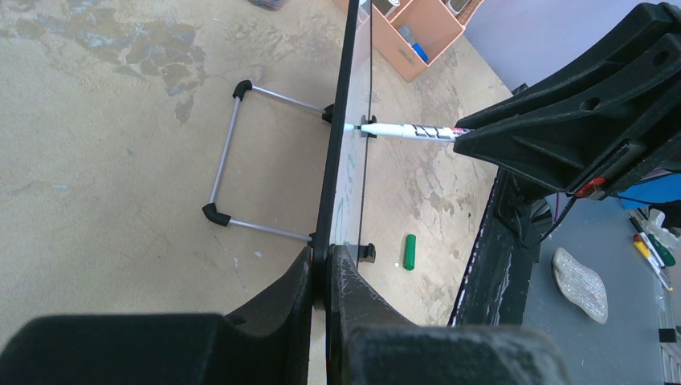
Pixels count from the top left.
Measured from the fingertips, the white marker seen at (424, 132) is 13.1 centimeters away.
